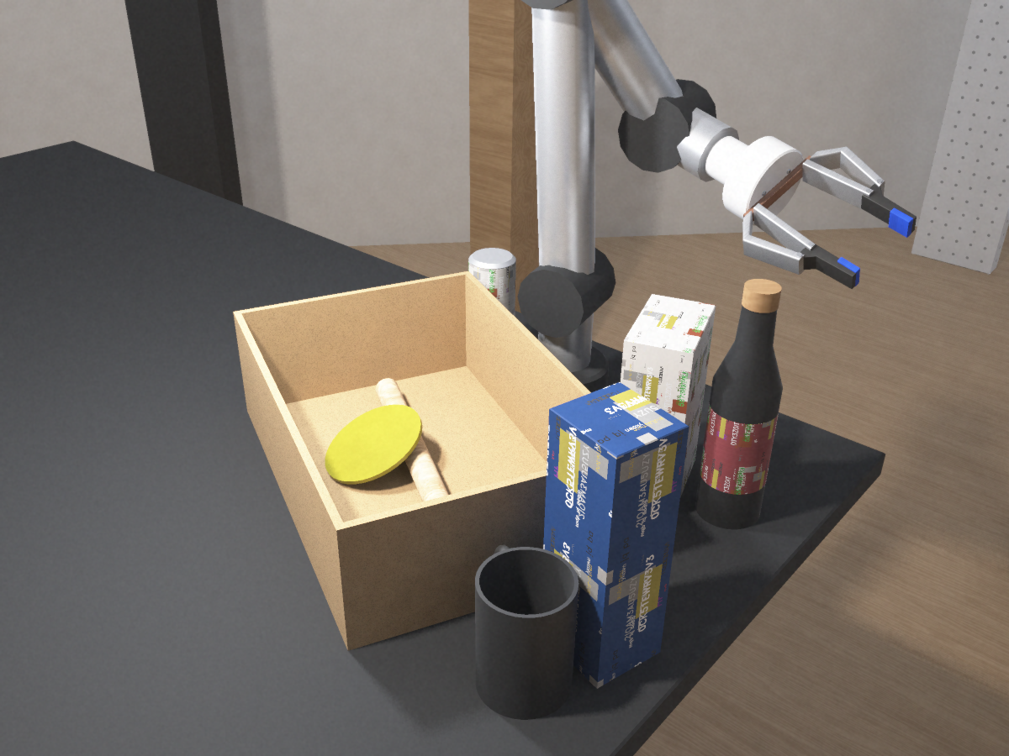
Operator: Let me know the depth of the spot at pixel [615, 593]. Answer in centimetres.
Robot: 69.5
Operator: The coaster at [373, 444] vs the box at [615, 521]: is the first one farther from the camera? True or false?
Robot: True.
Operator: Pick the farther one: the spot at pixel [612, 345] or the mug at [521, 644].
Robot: spot at pixel [612, 345]
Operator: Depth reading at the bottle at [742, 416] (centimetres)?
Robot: 84.0
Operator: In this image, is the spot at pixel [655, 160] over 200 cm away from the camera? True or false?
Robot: False.
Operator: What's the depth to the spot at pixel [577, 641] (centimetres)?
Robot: 74.0
